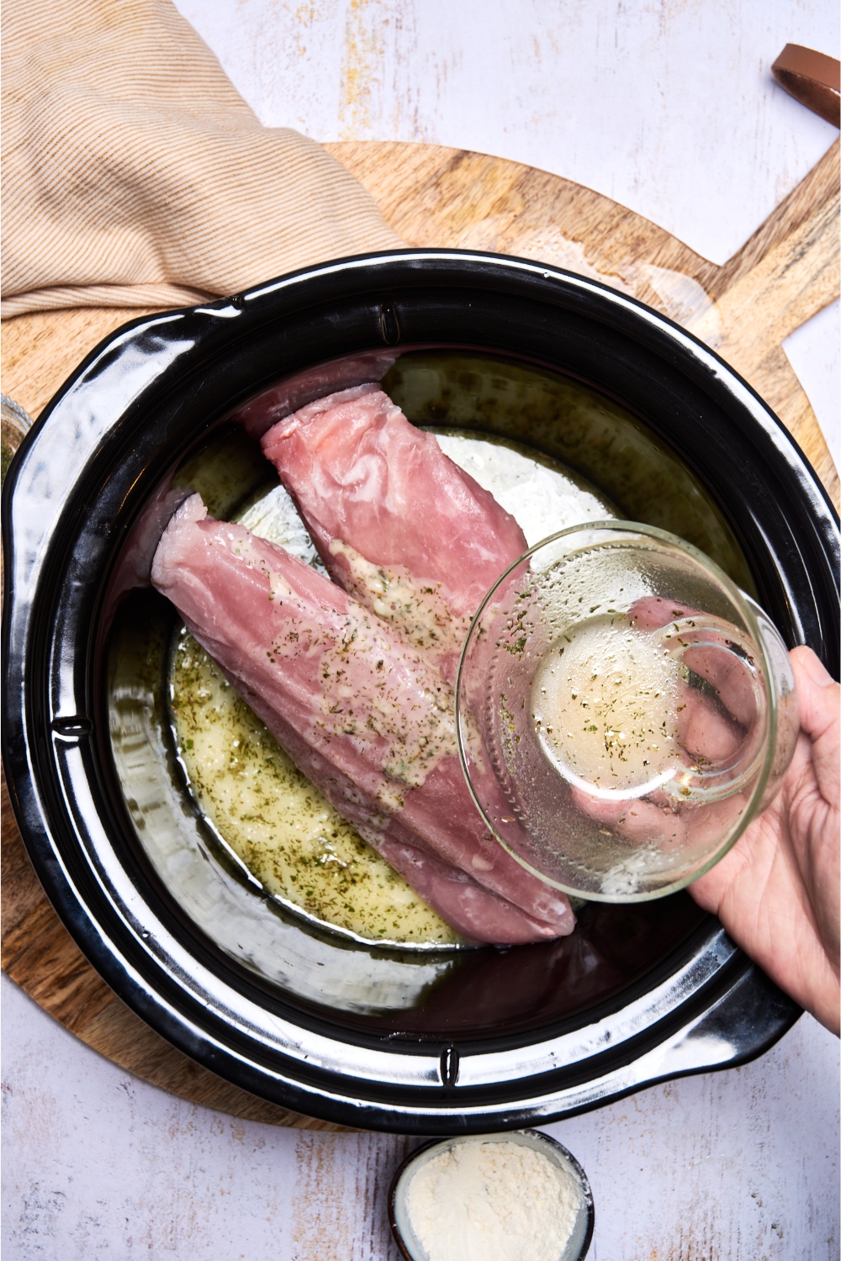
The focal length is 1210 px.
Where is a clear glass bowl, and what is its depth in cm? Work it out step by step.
Pixel: (623, 710)
Edge pixels: (616, 521), (631, 899)
Span in the image = sqrt((631 - 616)**2 + (899 - 521)**2) = 378 px
True span ~ 13.5 cm
Distance from the camera = focal length * true span / span in the image = 1210 * 13.5 / 378 = 43.2 cm
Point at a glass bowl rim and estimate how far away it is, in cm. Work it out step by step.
Pixel: (765, 670)
Edge pixels: (633, 522), (633, 900)
Span in the image = 900 - 522 = 378 px
True span ~ 12.3 cm
Distance from the camera = focal length * true span / span in the image = 1210 * 12.3 / 378 = 39.4 cm
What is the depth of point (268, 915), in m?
0.486
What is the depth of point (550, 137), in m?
0.544
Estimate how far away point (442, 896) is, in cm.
47.7
